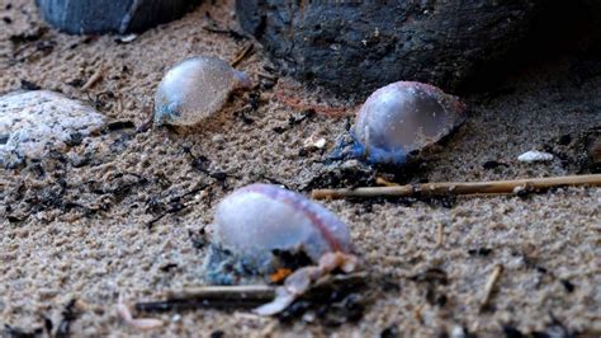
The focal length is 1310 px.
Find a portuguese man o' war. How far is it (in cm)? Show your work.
Pixel: (277, 233)
Endpoints: (214, 220), (356, 261)
Apparent size = sqrt((356 - 214)**2 + (261 - 220)**2) = 148 px
Real size ~ 6.2 cm
Depth = focal length * real size / apparent size = 1310 * 6.2 / 148 = 54.9 cm
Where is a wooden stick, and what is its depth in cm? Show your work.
Pixel: (226, 292)
Endpoints: (166, 294), (274, 291)
Apparent size = sqrt((274 - 166)**2 + (294 - 291)**2) = 108 px
Real size ~ 4.5 cm
Depth = focal length * real size / apparent size = 1310 * 4.5 / 108 = 54.6 cm
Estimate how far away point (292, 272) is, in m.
0.55
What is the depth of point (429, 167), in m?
0.65
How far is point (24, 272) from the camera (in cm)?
59.8
